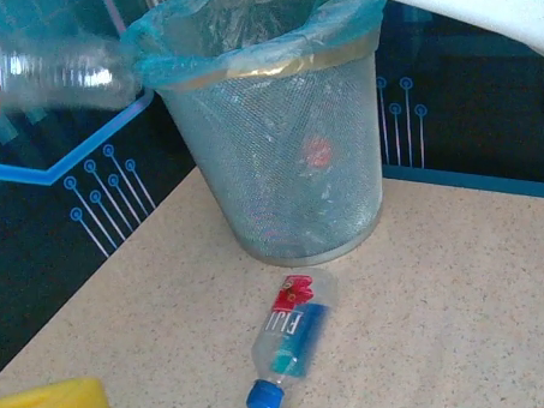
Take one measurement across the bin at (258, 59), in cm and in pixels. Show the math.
Real size ≈ 21.6 cm
Edges: (194, 158), (374, 67)
Apparent size = √((374 − 194)² + (158 − 67)²) = 202 px
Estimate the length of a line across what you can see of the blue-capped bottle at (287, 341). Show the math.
Real size ≈ 5.9 cm
Edges: (260, 330), (313, 351)
Apparent size = √((313 − 260)² + (351 − 330)²) = 57 px
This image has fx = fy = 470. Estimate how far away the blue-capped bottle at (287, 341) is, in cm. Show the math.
Depth = focal length × real size / apparent size = 470 × 5.9 / 57 = 48.6 cm
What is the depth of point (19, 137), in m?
0.54
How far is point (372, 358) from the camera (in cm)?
48.2
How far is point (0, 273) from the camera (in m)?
0.55
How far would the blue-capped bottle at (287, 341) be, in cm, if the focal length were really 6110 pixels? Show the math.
Depth = focal length × real size / apparent size = 6110 × 5.9 / 57 = 632.4 cm
